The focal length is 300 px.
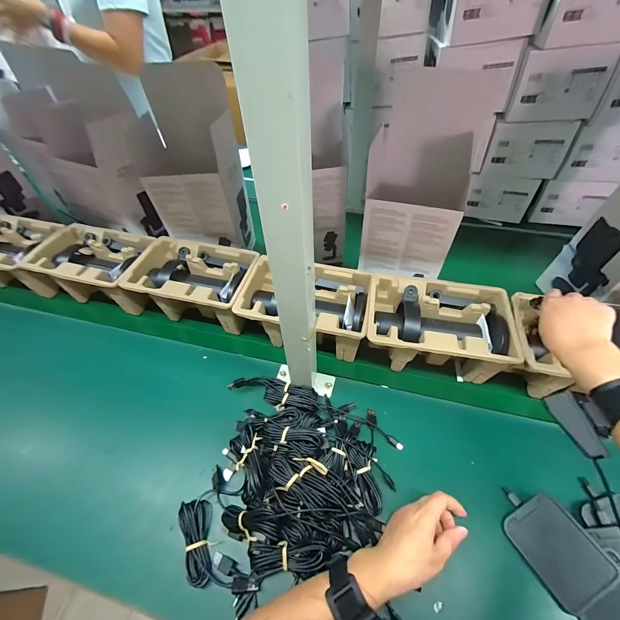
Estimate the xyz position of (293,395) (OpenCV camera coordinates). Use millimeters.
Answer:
(-26, 137, 479)

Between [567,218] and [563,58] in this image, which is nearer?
[563,58]

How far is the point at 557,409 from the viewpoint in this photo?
343 mm

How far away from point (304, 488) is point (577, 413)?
12.73 inches

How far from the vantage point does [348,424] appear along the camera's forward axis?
0.467 m

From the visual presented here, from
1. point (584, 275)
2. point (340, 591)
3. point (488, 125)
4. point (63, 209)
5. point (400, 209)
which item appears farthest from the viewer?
point (63, 209)

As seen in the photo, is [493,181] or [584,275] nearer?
[584,275]

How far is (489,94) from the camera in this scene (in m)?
0.599

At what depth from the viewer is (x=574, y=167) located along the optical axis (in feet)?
2.126

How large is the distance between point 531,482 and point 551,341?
0.202m

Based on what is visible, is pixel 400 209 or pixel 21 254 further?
pixel 21 254

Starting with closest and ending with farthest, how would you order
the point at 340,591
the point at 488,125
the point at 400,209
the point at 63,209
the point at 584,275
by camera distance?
the point at 340,591 < the point at 400,209 < the point at 584,275 < the point at 488,125 < the point at 63,209

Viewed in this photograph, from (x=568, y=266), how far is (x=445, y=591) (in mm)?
579

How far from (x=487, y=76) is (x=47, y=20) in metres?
1.068

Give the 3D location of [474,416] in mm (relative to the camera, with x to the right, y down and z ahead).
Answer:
(258, 168, 471)

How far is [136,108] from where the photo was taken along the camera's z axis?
549 mm

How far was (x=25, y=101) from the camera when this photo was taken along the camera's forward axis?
0.583 meters

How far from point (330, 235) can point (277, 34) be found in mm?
486

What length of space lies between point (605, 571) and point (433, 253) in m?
0.451

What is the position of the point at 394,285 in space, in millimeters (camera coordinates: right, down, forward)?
(146, -43, 519)

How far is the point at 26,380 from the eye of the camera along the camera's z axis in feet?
2.842

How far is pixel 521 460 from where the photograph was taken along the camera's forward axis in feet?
1.422

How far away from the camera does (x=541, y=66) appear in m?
0.537
